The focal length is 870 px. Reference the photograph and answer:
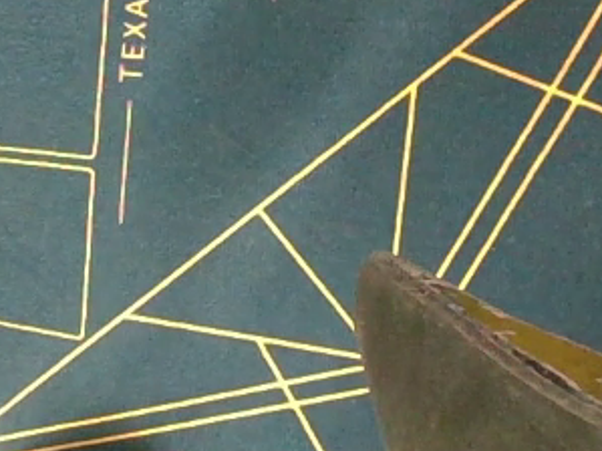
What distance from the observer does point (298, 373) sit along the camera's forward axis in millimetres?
286

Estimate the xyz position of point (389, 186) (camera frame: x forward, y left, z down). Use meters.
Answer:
(0.273, -0.025, -0.012)

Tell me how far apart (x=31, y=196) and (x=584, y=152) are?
0.17m

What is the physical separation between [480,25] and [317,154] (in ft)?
0.19

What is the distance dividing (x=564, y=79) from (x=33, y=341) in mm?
189

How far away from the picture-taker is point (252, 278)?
283 millimetres

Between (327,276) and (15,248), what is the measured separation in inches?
4.23

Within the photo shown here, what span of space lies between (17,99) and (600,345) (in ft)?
0.64

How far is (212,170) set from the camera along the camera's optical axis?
0.28 metres

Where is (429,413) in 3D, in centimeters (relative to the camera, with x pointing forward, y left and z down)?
(12.3, -1.6, 2.5)

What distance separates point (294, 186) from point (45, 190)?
8.5 cm

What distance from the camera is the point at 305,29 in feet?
0.88

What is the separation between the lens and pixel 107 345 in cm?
29.4

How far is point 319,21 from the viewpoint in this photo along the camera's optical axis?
0.877 ft

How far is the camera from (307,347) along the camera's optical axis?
285 millimetres

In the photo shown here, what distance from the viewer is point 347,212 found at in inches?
10.86

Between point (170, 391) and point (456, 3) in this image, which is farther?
point (170, 391)

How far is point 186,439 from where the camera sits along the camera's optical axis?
11.64 inches

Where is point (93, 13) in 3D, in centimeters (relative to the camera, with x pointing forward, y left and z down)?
(27.6, 6.8, -7.0)
